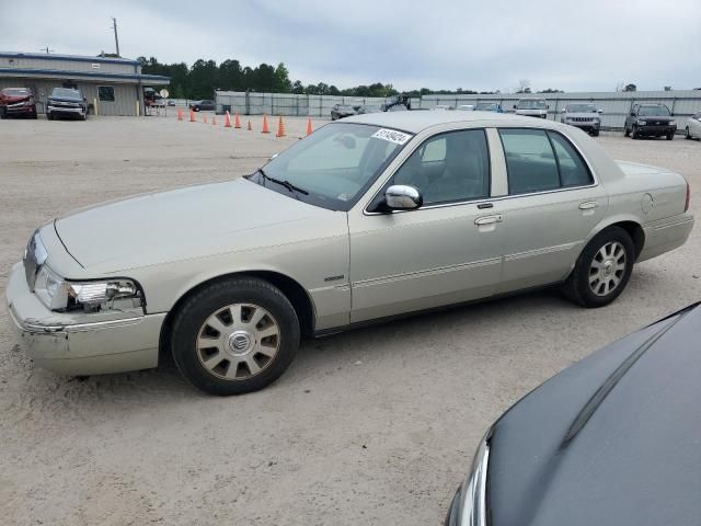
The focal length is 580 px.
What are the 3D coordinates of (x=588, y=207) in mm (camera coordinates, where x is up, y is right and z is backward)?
(412, 1773, -4352)

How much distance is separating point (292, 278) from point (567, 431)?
1923 millimetres

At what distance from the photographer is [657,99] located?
35312 millimetres

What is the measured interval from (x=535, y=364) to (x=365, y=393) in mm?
1172

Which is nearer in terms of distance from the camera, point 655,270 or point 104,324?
point 104,324

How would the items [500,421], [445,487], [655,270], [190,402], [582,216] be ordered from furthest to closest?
[655,270]
[582,216]
[190,402]
[445,487]
[500,421]

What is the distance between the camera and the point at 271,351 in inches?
130

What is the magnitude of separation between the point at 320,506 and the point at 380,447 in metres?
0.50

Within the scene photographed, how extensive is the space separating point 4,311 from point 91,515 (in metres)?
2.51

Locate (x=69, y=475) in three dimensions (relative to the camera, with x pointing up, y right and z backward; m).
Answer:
(-0.96, -1.27, -2.65)

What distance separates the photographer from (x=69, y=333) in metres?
2.85

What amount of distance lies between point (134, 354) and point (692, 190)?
34.9ft

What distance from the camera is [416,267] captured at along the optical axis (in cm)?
367

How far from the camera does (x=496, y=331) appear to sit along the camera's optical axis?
4234 mm

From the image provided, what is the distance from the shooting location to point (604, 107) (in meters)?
37.6

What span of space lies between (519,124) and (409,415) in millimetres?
2329

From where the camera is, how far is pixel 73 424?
9.93 ft

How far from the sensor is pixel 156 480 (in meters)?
2.62

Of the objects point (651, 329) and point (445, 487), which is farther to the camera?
point (445, 487)

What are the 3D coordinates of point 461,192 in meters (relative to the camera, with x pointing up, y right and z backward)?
(0.47, 0.74, -3.91)

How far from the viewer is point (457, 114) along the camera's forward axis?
4281 millimetres

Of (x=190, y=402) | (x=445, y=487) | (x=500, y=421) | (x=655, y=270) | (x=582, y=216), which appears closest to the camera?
(x=500, y=421)

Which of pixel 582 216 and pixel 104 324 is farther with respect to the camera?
pixel 582 216
